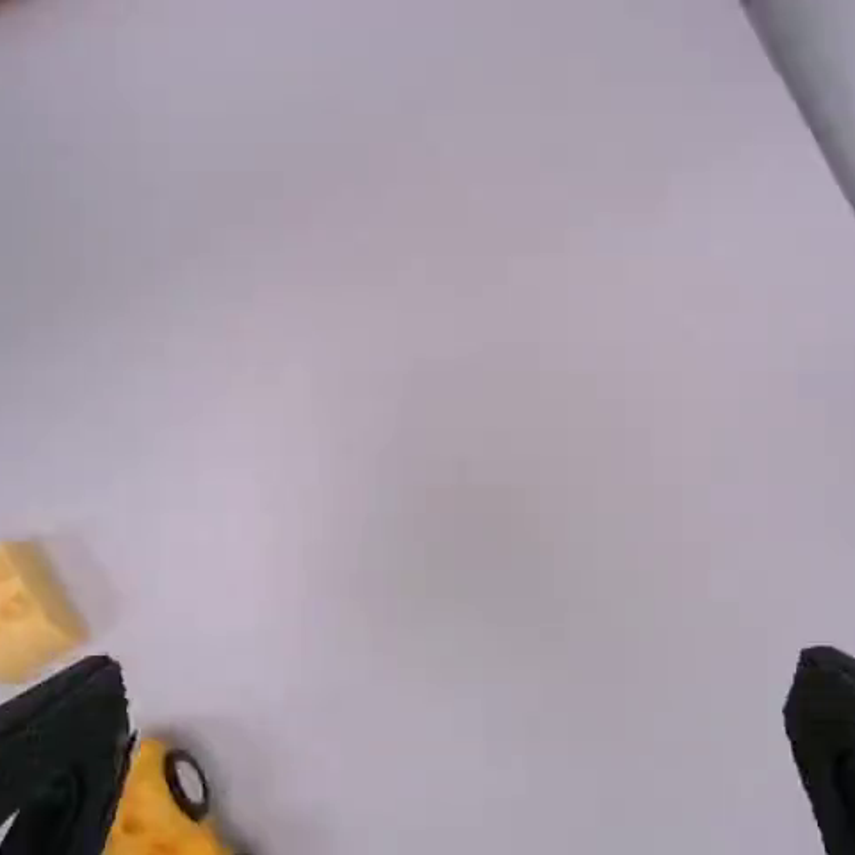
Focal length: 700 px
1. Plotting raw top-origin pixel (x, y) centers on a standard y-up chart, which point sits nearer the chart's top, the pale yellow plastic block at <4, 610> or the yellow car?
the yellow car
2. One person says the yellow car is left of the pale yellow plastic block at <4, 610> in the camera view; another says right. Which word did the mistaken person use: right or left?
left
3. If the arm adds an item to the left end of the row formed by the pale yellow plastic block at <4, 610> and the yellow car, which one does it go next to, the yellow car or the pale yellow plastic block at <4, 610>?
the pale yellow plastic block
